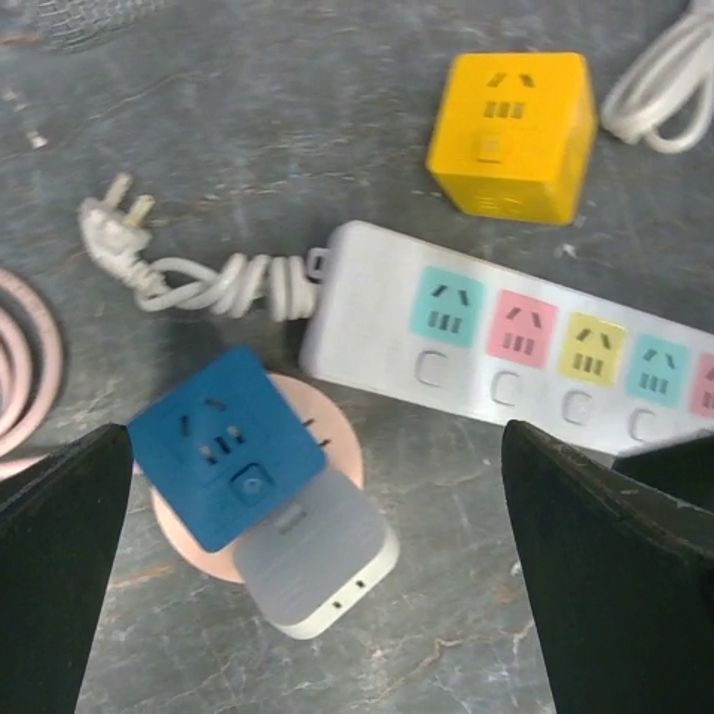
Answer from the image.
> To put the yellow cube plug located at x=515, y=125 at the image centre by sliding the object itself, should it move left or right? Format: JSON
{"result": "left"}
> From the camera's view, which way should the yellow cube plug not be slid if it is meant to get closer to the blue block located at x=226, y=452 sideways: left or right? Format: JSON
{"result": "right"}
